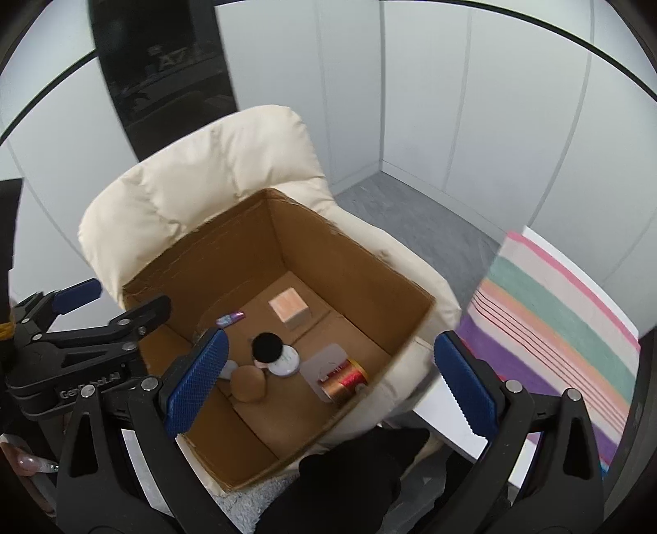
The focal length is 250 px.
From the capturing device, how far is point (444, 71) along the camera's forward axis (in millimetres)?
746

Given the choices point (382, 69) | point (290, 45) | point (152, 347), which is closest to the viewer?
point (152, 347)

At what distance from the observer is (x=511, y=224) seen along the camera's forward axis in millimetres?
924

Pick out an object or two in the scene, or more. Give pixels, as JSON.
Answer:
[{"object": "copper thread spool", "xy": [344, 380]}]

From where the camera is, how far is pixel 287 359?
1.280ft

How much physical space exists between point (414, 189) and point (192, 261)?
4.078 feet

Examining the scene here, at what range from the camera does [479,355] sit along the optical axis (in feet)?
1.139

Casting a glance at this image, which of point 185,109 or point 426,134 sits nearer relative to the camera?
point 185,109

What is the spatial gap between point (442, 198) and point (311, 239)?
1066 mm

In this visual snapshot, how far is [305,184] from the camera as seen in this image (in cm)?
48.7

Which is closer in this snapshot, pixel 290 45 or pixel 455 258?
pixel 290 45

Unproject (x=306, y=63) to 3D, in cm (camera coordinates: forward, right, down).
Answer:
(73.4, -8.4, -73.0)

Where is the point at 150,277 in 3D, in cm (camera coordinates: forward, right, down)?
(29.4, -25.4, 2.5)

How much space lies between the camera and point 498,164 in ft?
2.711

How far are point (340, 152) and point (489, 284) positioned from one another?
95.8 centimetres

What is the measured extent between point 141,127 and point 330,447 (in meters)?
0.914

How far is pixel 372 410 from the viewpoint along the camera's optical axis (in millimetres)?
368

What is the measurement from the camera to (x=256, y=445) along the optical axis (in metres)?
0.294
